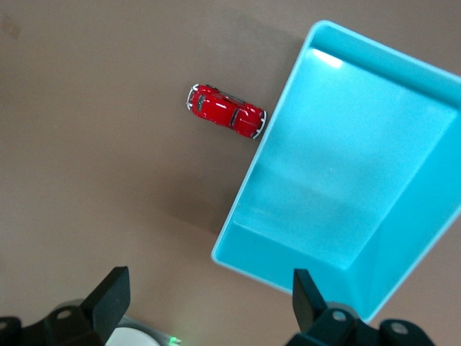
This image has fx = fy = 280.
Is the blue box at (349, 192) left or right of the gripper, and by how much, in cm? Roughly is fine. Estimate: 19cm to the right.
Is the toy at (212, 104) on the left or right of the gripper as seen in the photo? I'm going with left.
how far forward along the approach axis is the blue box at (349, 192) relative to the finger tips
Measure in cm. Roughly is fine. Looks like 27cm.
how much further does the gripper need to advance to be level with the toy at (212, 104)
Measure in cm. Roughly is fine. The toy at (212, 104): 23cm.
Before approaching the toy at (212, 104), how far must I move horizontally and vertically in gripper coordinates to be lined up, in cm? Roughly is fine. Go 1cm to the left and 13cm up.
